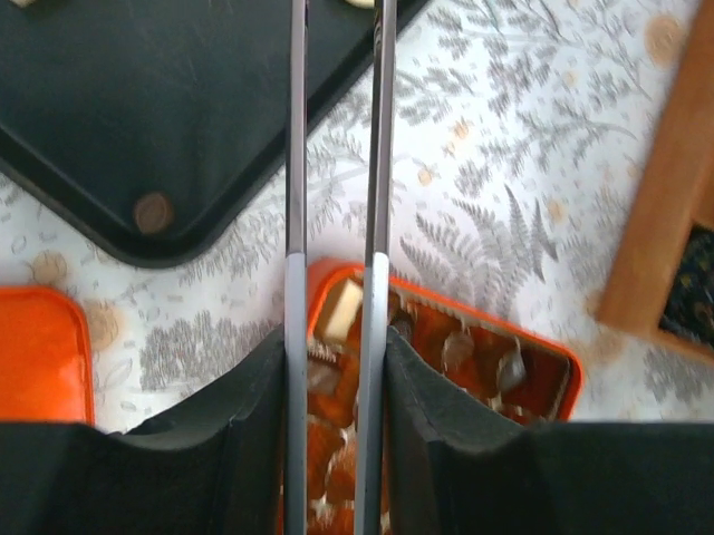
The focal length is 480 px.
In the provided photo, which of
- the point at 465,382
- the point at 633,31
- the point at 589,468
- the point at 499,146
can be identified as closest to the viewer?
the point at 589,468

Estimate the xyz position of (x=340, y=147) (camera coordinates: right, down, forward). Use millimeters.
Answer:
(-11, -76, 306)

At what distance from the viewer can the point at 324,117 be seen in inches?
10.99

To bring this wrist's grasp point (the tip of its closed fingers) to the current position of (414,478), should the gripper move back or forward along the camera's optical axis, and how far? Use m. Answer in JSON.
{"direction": "back", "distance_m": 0.082}

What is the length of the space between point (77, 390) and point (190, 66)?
0.197 metres

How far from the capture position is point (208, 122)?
279 mm

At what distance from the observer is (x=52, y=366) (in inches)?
10.28

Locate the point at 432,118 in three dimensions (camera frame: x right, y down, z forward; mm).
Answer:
(50, -100, 324)

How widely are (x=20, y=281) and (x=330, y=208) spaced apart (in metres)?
0.181

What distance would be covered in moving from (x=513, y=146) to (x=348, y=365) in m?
0.194

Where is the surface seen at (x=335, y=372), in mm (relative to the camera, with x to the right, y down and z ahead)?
(-14, 65, 295)

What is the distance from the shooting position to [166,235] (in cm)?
27.4

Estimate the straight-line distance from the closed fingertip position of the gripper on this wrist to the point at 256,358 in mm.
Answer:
41

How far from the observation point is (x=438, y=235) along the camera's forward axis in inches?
13.08

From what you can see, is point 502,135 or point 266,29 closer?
point 266,29

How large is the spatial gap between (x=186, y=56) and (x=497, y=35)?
208 mm

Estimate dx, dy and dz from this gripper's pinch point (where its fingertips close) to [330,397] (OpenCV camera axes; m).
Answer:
(-0.010, 0.059, 0.144)

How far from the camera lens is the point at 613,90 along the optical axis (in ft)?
1.207

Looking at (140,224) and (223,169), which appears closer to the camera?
(140,224)

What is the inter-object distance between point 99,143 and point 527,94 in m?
0.282

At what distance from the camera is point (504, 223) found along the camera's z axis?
348mm

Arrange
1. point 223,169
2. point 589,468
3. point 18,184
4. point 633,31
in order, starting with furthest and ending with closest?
point 633,31 > point 223,169 > point 18,184 > point 589,468

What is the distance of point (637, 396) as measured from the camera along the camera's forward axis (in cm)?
40.1

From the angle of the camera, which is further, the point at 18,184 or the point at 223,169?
the point at 223,169

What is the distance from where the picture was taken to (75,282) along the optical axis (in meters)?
0.264

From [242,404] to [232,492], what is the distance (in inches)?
1.06

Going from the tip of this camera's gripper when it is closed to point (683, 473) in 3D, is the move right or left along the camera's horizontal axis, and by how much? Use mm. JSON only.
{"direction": "right", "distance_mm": 28}
